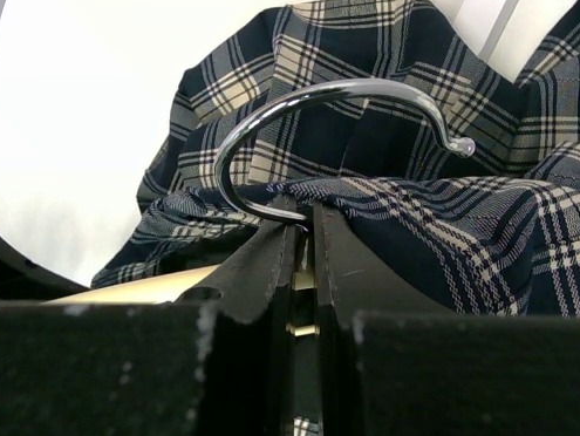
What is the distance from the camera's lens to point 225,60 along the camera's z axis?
1.535 ft

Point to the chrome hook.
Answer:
[366,88]

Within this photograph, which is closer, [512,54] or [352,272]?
[352,272]

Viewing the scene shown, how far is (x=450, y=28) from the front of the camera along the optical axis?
1.163 feet

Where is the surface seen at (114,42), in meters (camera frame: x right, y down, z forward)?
(-0.206, -0.207, 0.552)

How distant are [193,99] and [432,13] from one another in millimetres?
243

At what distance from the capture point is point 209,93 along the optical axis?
1.538 feet

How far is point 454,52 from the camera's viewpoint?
348 millimetres

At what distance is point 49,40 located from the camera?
0.610 m

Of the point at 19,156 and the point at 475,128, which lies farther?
the point at 19,156

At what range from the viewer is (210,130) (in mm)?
447

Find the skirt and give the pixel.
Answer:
(536, 230)

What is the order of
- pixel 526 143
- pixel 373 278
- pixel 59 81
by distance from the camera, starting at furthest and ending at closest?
pixel 59 81 → pixel 526 143 → pixel 373 278

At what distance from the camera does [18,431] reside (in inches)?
1.57

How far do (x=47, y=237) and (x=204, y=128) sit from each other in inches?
9.40

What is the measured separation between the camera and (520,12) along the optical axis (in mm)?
339

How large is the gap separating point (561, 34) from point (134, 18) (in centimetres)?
44.9

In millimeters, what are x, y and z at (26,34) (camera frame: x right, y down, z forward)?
(-356, -248, 637)

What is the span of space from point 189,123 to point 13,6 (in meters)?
0.397
